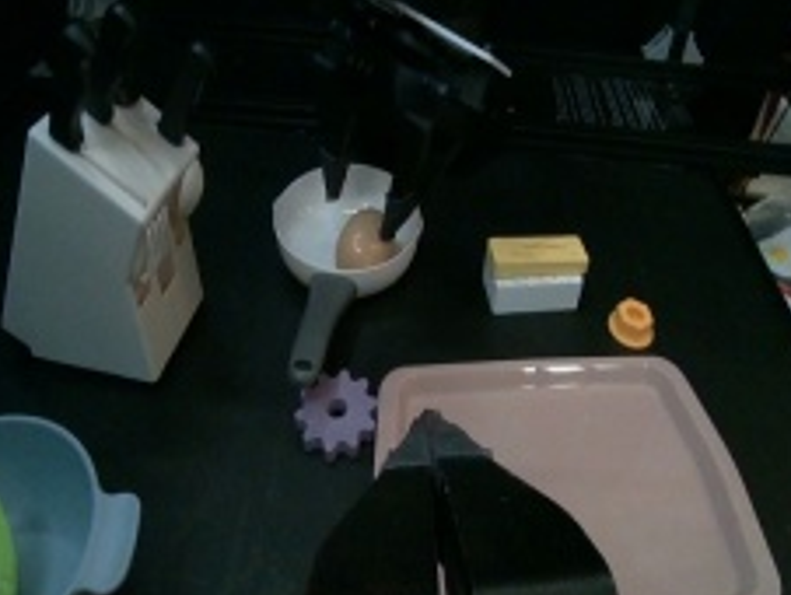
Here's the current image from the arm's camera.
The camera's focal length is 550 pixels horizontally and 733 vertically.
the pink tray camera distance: 33 cm
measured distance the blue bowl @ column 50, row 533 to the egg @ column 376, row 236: 24 cm
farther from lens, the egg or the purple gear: the egg
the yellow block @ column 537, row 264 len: 8 cm
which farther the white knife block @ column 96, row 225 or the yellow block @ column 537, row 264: the yellow block
